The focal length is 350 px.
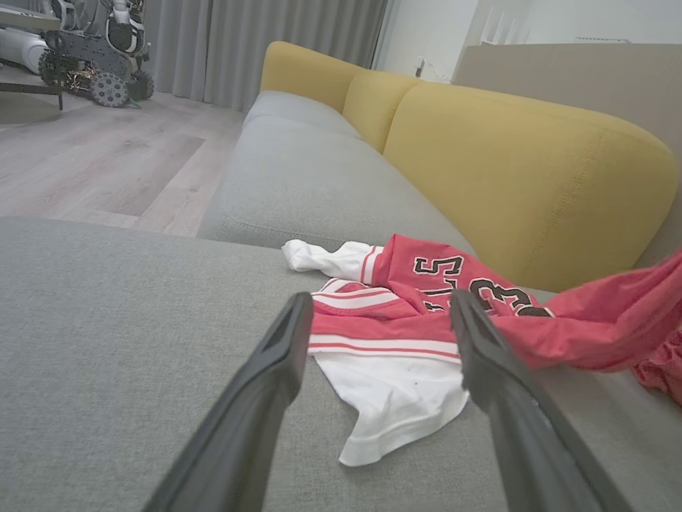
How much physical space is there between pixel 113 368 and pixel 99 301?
0.264 ft

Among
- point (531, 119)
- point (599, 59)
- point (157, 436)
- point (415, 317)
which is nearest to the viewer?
point (157, 436)

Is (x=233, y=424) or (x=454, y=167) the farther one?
(x=454, y=167)

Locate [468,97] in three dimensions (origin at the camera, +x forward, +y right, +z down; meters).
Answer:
(1.027, 0.385, -0.479)

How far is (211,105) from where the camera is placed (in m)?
3.23

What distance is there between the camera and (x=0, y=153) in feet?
4.41

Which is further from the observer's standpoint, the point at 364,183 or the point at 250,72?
the point at 250,72

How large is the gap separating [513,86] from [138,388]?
1.48m

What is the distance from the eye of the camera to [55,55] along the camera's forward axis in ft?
7.50

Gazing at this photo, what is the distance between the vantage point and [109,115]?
2.13 meters

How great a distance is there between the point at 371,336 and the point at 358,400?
0.255 feet

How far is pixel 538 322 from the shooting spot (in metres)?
0.30

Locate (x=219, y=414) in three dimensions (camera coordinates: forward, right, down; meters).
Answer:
(0.067, -0.023, 0.030)

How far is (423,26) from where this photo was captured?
2164mm

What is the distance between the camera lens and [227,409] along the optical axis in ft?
0.22

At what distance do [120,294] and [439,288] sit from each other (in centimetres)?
30.7

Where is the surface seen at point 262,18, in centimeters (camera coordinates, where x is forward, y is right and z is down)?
(303.4, -65.3, -199.8)

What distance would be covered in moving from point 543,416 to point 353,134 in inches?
69.21

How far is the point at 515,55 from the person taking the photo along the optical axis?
1.27 m

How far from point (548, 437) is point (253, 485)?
0.175 ft

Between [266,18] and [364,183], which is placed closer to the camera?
[364,183]

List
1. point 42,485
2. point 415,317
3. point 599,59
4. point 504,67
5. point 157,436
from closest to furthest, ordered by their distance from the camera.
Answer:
point 42,485
point 157,436
point 415,317
point 599,59
point 504,67

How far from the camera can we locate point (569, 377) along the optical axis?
330 mm
